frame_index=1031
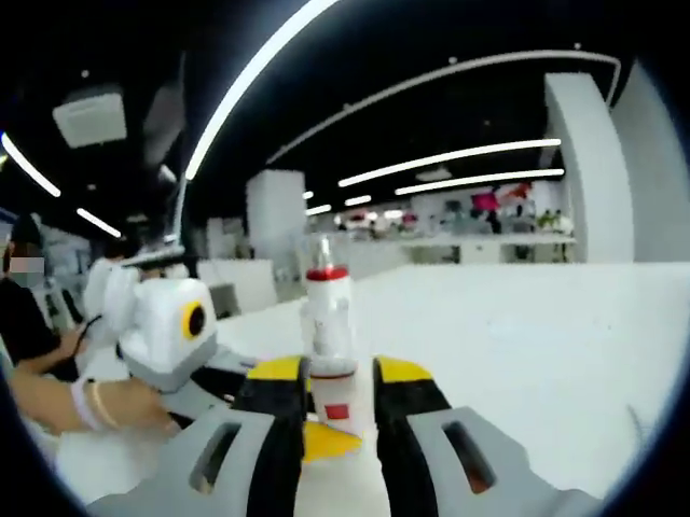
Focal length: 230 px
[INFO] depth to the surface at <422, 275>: 767 mm
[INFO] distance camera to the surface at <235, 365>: 159 mm
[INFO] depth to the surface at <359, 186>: 5383 mm
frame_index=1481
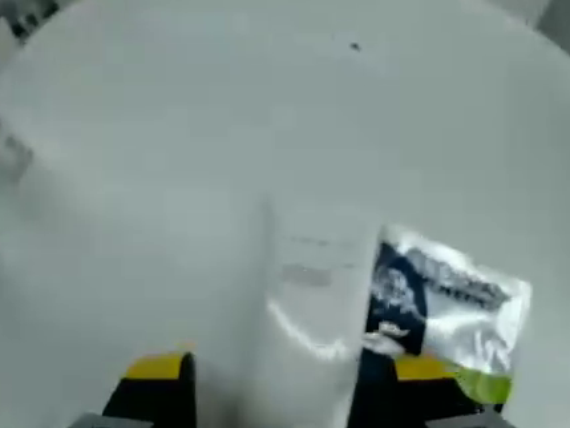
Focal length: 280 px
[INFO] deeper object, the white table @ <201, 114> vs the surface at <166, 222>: the white table @ <201, 114>
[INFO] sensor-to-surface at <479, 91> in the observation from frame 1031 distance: 2005 mm
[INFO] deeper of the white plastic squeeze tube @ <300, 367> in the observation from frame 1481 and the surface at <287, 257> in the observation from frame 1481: the surface at <287, 257> in the observation from frame 1481
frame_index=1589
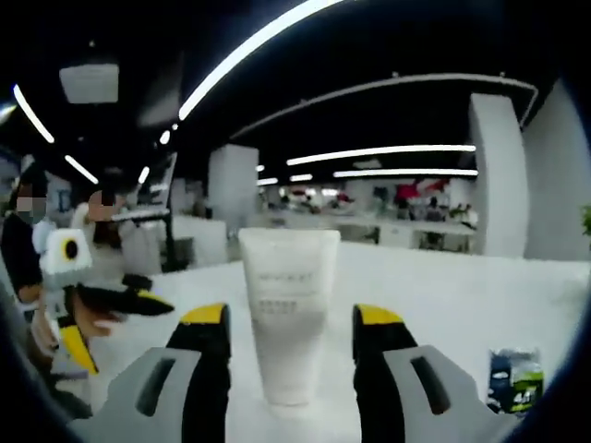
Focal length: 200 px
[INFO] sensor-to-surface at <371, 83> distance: 2070 mm
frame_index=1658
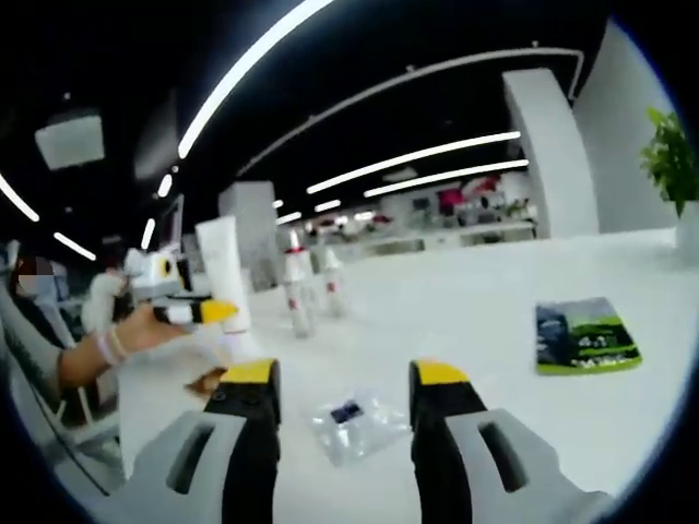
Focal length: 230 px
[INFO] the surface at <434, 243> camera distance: 2331 mm
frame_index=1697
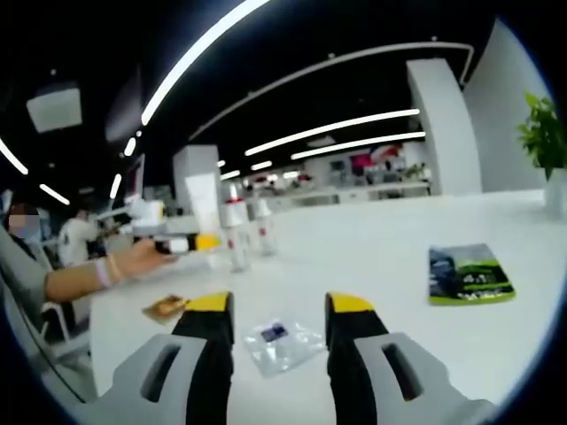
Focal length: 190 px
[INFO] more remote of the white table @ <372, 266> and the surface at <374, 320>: the white table @ <372, 266>
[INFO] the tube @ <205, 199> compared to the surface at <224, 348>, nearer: the surface at <224, 348>
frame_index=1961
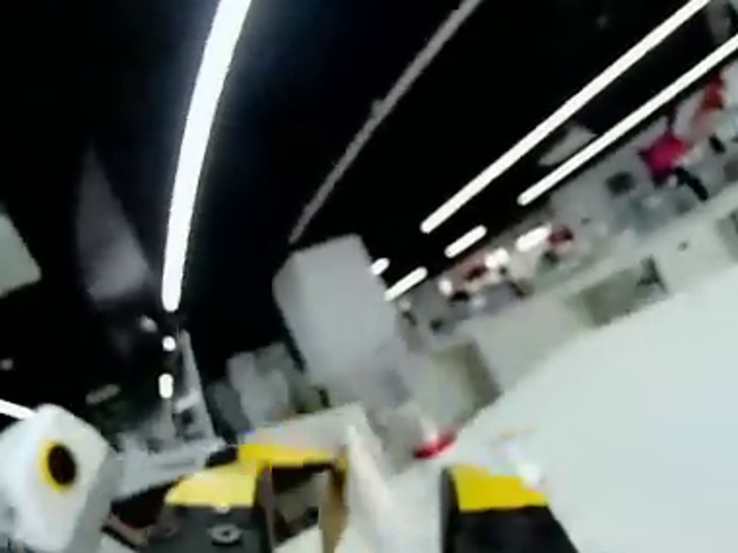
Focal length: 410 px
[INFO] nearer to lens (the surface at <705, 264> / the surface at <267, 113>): the surface at <705, 264>
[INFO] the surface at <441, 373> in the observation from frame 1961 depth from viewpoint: 3549 mm
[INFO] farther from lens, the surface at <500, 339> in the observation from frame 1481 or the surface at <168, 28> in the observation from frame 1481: the surface at <168, 28> in the observation from frame 1481
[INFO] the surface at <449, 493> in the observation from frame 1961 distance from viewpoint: 93 mm
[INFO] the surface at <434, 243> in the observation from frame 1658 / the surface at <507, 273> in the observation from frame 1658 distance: 2014 mm
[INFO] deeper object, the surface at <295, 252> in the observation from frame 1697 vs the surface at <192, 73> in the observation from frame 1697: the surface at <192, 73> in the observation from frame 1697
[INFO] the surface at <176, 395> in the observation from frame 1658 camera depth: 175 mm
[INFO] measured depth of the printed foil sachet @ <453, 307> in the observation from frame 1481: 135 mm
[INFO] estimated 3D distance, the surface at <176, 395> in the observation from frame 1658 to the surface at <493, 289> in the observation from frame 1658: 489 mm
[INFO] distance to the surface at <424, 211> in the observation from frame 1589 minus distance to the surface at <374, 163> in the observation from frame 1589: -1321 mm
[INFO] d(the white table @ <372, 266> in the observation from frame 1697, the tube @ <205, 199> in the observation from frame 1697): 322 mm
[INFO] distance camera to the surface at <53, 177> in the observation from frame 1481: 174 mm
